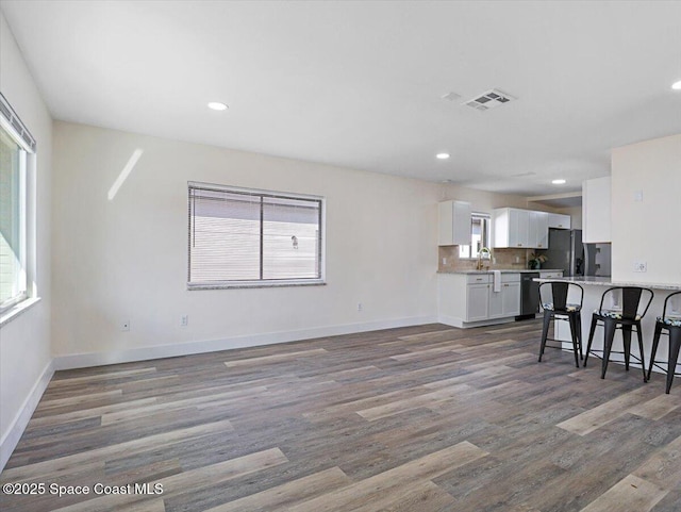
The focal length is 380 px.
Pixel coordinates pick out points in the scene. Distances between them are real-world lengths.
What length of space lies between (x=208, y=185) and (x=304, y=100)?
1942 millimetres

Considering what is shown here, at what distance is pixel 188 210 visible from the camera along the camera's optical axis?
4473mm

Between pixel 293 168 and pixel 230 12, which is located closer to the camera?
pixel 230 12

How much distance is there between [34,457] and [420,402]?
2581mm

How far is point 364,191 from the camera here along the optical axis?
5.87 metres

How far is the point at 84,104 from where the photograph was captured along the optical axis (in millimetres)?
3355

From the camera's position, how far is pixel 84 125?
153 inches

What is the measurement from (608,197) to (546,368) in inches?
93.6

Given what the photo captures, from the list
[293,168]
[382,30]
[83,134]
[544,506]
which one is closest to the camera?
[544,506]

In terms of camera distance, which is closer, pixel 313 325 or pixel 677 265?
pixel 677 265

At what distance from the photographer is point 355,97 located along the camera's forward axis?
3.14m

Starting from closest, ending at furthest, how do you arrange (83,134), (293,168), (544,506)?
(544,506), (83,134), (293,168)

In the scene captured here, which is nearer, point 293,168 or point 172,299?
point 172,299

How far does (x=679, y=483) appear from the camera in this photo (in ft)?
6.49

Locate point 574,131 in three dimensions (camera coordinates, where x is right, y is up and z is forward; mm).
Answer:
(2415, 1287, 3912)

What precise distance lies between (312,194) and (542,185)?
14.3ft

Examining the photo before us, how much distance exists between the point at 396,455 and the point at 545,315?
286cm

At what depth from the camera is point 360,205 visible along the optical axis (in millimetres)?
5809

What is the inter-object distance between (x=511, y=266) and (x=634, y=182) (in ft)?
12.7

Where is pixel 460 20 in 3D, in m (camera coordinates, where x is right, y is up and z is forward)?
(0.66, 1.30, 2.09)

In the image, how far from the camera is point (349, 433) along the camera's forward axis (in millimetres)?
2523

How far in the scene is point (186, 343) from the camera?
14.6 ft

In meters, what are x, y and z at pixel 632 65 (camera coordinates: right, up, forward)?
(1.96, 1.28, 2.54)
